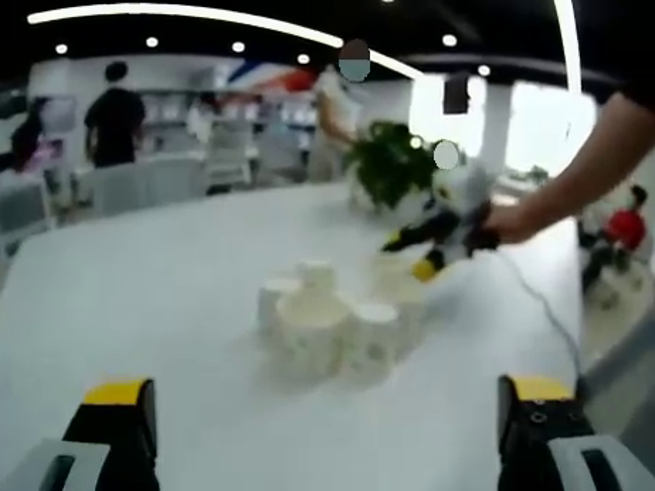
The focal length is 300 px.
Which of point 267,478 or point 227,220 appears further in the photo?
point 227,220

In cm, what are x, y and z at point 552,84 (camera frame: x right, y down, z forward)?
(375.0, -268.2, 343.7)

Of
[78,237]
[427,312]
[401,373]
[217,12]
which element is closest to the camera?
[401,373]

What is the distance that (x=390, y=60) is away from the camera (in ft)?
15.938

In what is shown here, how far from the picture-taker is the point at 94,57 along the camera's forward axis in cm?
294.3

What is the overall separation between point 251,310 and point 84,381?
10.33 inches

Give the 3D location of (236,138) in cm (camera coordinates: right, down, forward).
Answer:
(-97.6, -115.8, 301.5)

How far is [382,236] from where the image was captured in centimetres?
78.7

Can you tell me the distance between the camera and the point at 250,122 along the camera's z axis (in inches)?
192.86

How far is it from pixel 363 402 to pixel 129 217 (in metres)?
0.906

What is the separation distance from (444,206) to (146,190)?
969 mm

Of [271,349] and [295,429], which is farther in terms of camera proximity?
[271,349]

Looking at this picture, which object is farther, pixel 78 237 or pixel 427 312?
pixel 78 237

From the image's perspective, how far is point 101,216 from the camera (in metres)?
0.817

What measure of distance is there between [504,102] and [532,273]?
16.834ft

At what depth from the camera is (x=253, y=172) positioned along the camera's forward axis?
9.955 ft

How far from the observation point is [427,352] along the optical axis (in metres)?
0.364

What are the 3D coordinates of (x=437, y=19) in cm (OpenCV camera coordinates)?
(151.5, -306.7, 305.3)

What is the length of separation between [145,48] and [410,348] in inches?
217.72

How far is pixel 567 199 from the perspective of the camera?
1.082 feet

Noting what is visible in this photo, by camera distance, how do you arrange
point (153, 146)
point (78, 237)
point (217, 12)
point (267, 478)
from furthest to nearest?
1. point (153, 146)
2. point (217, 12)
3. point (78, 237)
4. point (267, 478)

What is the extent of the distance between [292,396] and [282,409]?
0.021 m

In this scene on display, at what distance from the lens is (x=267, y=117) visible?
4.394 m
